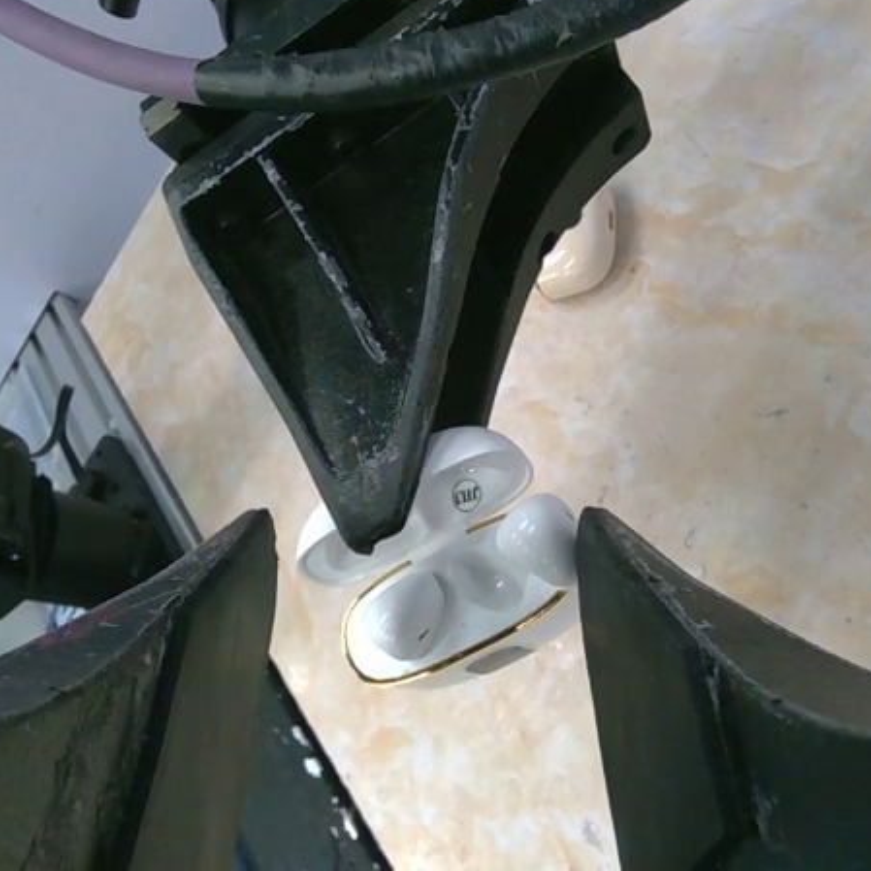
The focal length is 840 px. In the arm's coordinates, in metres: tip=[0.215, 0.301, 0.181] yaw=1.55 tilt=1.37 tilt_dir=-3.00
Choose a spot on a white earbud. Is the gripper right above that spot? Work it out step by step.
White earbud: at (536, 530)
Spot straight below the gripper: (491, 551)
Offset right in the image: about 0.011 m
Offset up in the image: about 0.002 m
Image right, in the arm's axes = (cos(yaw), sin(yaw)) = (cos(1.55), sin(1.55)) = (0.021, 1.000)
Image up, in the arm's axes = (-sin(yaw), cos(yaw)) = (-1.000, 0.021)
Move = offset right * image right + offset up * image up = 0.011 * (0.021, 1.000) + 0.002 * (-1.000, 0.021) = (-0.002, 0.011) m
Goal = tip + move = (0.215, 0.301) + (-0.002, 0.011) = (0.213, 0.312) m
Length of the move = sqrt((-0.002)^2 + 0.011^2) = 0.011 m
Lined up (within 0.02 m)? 0.011 < 0.02, so yes
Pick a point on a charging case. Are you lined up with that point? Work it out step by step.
Charging case: at (480, 472)
Spot straight below the gripper: (491, 551)
Offset right in the image: about 0.004 m
Offset up in the image: about 0.013 m
Image right, in the arm's axes = (cos(yaw), sin(yaw)) = (cos(1.55), sin(1.55)) = (0.021, 1.000)
Image up, in the arm's axes = (-sin(yaw), cos(yaw)) = (-1.000, 0.021)
Move = offset right * image right + offset up * image up = 0.004 * (0.021, 1.000) + 0.013 * (-1.000, 0.021) = (-0.013, 0.004) m
Goal = tip + move = (0.215, 0.301) + (-0.013, 0.004) = (0.202, 0.305) m
Length of the move = sqrt((-0.013)^2 + 0.004^2) = 0.014 m
Lined up (within 0.02 m)? 0.014 < 0.02, so yes
